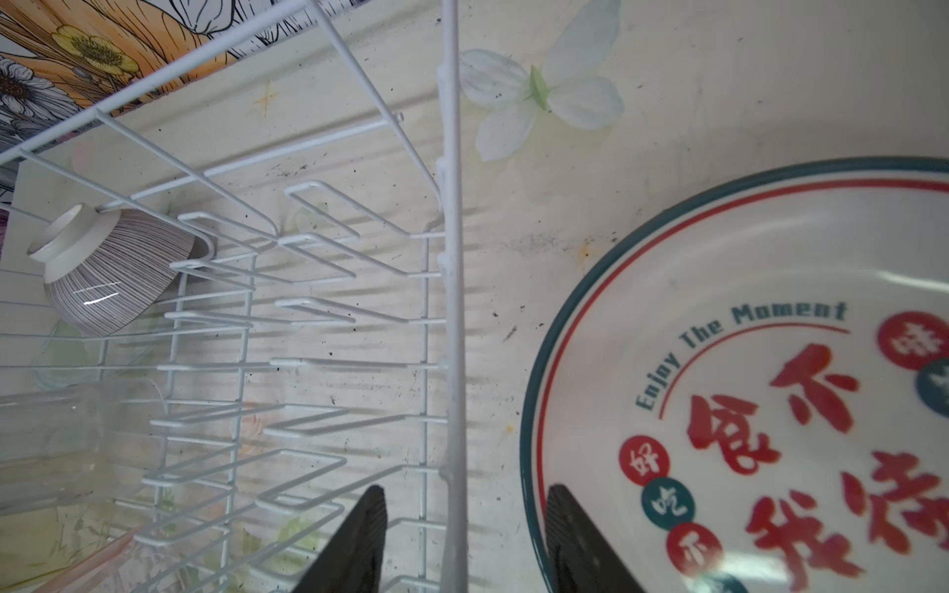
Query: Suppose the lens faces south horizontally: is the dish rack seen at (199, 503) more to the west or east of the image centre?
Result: east
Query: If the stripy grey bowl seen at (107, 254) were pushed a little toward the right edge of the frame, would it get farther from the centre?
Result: no
